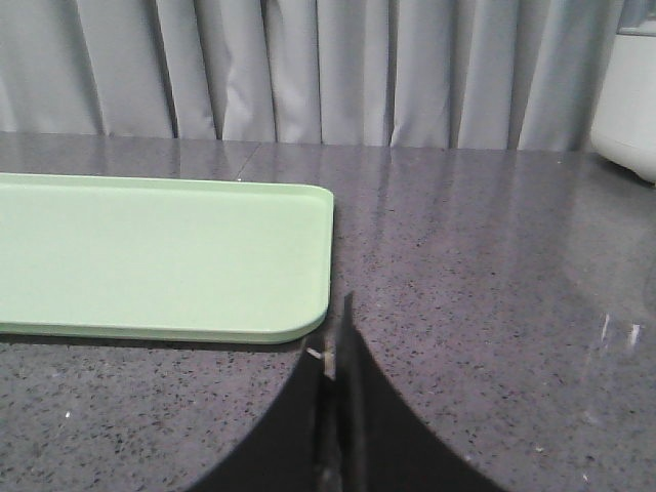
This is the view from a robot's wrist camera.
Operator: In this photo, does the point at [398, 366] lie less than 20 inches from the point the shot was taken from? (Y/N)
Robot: Y
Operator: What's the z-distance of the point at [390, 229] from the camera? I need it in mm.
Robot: 448
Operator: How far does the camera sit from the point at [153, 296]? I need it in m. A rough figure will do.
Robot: 0.32
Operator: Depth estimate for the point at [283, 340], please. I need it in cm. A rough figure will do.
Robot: 28
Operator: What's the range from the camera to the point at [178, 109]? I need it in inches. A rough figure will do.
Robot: 29
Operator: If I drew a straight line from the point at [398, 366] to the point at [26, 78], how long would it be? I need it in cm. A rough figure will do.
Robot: 73
